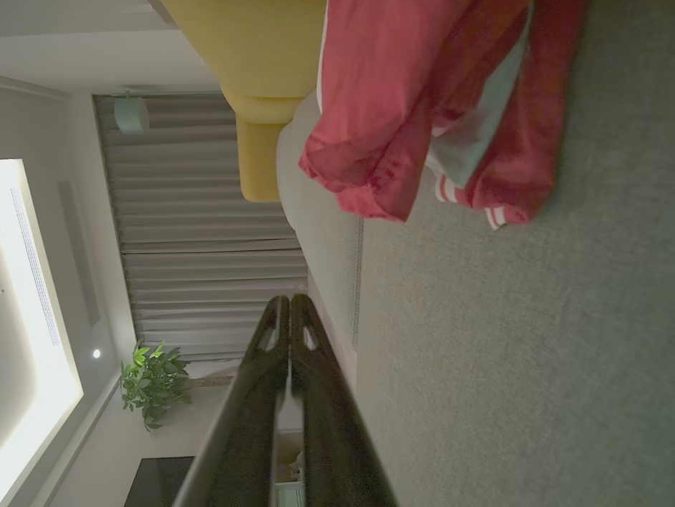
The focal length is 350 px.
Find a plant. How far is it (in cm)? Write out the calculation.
Pixel: (154, 375)
Opposite edges: (123, 389), (182, 384)
Size in the image = sqrt((182 - 123)^2 + (389 - 384)^2) = 59 px
Actual size ≈ 54.5 cm
Distance from the camera = focal length * actual size / size in the image = 350 * 54.5 / 59 = 323.3 cm
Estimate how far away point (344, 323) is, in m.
0.679
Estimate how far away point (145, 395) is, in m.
3.292
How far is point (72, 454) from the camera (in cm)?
301.0
